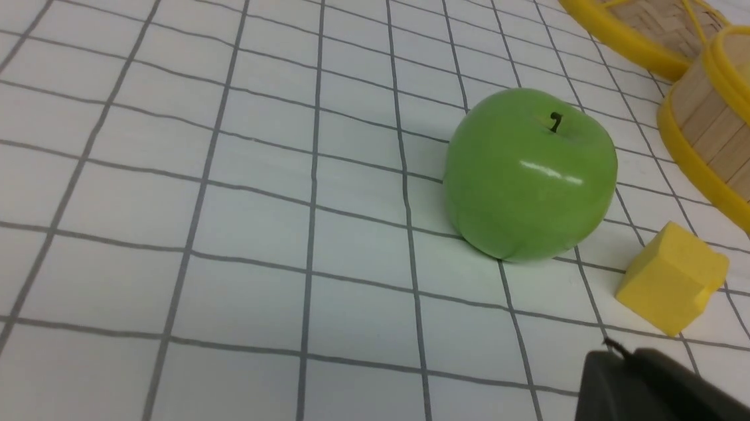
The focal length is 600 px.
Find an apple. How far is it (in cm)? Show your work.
Location: (532, 152)
Opposite edges: (450, 140), (602, 216)
Apparent size = sqrt((602 - 450)^2 + (216 - 140)^2) = 170 px
True size: about 7.5 cm
Depth = focal length * true size / apparent size = 600 * 7.5 / 170 = 26.5 cm
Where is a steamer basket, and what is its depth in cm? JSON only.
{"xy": [739, 149], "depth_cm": 38.7}
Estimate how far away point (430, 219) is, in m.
0.30
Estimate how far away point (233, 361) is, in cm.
21.4
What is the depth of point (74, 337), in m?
0.20
